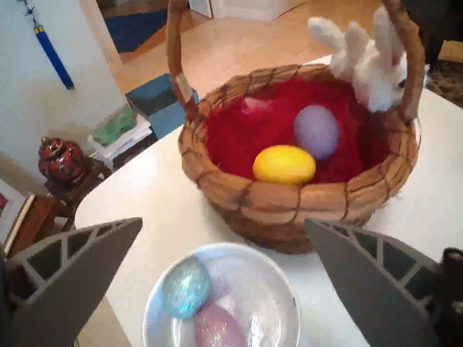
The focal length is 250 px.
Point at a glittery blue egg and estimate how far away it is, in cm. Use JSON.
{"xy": [186, 287], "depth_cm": 21.3}
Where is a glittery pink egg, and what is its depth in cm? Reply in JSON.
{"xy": [219, 335], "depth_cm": 18.7}
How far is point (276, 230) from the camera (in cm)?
21.5
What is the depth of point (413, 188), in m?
0.301
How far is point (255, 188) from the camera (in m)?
0.193
